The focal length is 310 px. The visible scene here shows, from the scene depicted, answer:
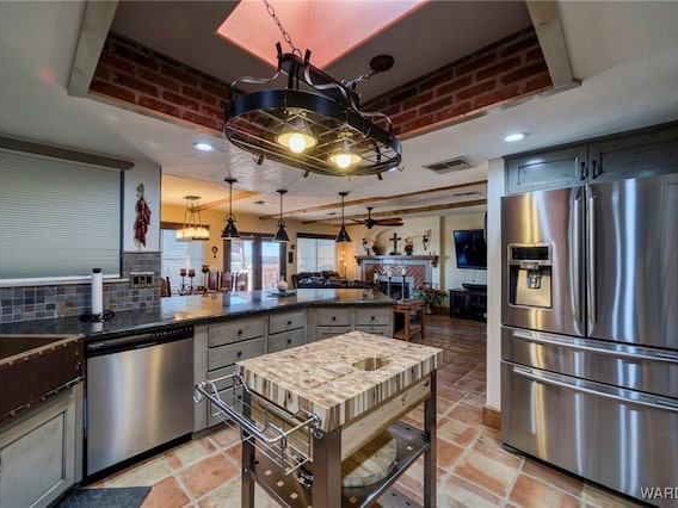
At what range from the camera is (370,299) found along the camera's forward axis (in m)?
3.37

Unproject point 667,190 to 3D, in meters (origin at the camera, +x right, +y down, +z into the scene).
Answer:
(1.78, -0.35, 1.74)

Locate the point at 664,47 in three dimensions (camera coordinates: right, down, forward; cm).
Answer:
(127, -81, 125)

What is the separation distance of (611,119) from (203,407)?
3.37 metres

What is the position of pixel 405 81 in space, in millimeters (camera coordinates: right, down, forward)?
(410, -1085, 1943)

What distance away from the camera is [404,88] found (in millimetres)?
1985

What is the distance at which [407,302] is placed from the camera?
5.42 meters

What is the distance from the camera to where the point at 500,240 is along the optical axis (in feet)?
8.06

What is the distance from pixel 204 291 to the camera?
19.0 ft

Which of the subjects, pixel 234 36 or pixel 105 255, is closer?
pixel 234 36

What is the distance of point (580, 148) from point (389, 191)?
7.45 feet

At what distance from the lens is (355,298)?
11.4ft

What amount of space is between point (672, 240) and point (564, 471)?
158cm

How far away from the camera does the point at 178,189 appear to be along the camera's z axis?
478 cm

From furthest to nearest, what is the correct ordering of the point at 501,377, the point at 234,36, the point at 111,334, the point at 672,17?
the point at 501,377 → the point at 111,334 → the point at 234,36 → the point at 672,17

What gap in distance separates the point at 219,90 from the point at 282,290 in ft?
7.63

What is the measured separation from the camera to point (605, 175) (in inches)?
82.8

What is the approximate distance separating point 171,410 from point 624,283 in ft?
10.0

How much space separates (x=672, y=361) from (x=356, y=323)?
2.22 meters

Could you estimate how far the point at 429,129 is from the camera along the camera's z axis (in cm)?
192

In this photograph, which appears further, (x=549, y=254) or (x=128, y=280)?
(x=128, y=280)

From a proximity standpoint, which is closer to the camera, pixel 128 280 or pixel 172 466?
pixel 172 466

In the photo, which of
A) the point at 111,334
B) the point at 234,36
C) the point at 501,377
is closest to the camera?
the point at 234,36
